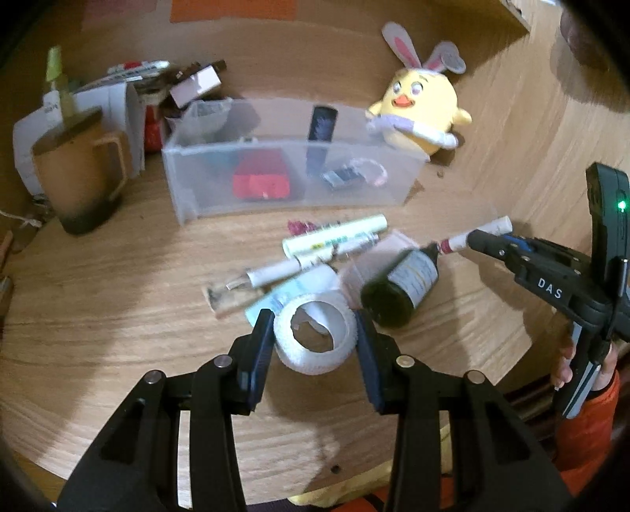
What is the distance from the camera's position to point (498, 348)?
16.5 centimetres

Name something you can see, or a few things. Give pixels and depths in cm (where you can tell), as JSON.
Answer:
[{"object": "clear bin", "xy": [291, 196]}, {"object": "white tube", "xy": [335, 236], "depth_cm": 20.8}, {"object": "brown mug", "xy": [79, 177]}, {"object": "dark bottle", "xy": [401, 291], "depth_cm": 14.4}]

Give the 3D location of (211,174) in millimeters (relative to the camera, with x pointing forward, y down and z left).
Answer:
(178, -66, 85)

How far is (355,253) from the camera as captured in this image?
21.5cm

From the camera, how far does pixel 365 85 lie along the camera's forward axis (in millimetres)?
396

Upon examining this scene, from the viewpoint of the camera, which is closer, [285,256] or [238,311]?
[238,311]

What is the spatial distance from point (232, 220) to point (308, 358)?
0.16m

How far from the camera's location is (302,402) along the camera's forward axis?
12.6 cm

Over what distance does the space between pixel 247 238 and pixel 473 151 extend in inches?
16.98

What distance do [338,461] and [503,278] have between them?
0.27m

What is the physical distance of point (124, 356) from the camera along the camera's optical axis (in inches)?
4.54

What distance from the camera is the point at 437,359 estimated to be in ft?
0.51

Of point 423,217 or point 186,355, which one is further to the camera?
point 423,217

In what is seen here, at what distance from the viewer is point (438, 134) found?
0.32 meters

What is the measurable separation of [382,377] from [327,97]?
0.48m

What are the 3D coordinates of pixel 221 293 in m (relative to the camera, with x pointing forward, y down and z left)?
(0.154, 0.026, 0.063)

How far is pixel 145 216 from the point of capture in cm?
20.3

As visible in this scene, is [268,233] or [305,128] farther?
[305,128]
